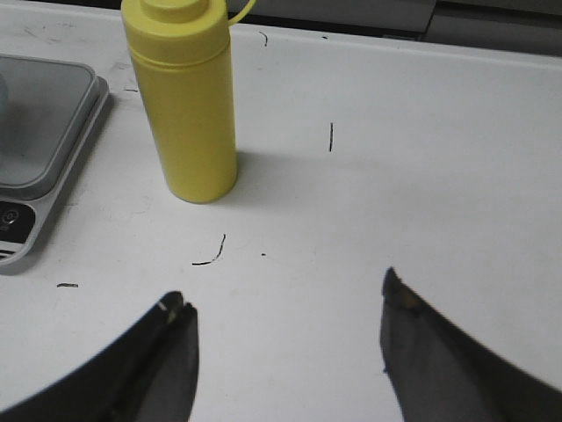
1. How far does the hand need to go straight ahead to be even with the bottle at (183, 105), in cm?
~18.5 cm.
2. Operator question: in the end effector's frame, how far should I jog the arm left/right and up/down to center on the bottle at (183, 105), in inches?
2.6 in to the left; 1.2 in up.
